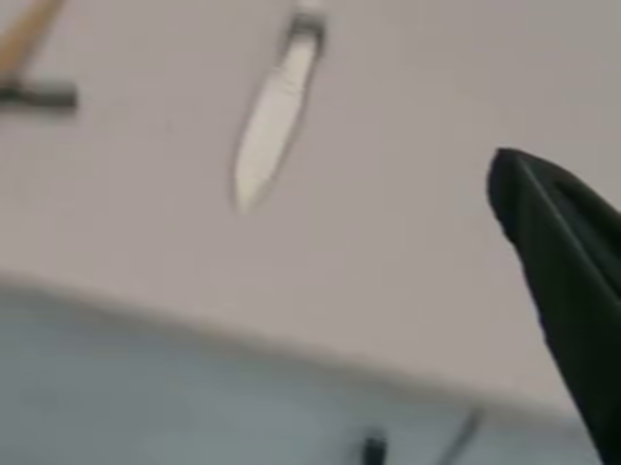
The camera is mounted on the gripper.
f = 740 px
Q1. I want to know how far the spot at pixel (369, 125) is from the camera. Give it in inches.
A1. About 19.2 in

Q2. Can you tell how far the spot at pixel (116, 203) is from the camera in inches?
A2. About 15.9 in

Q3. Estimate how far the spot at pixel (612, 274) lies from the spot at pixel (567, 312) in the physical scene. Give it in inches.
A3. About 0.4 in

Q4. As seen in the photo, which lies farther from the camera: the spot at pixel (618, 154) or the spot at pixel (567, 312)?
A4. The spot at pixel (618, 154)

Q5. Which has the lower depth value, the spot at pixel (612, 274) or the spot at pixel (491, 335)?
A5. The spot at pixel (612, 274)

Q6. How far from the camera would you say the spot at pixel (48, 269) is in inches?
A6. About 14.3 in

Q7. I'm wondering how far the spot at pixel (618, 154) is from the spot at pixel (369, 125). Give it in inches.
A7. About 6.2 in

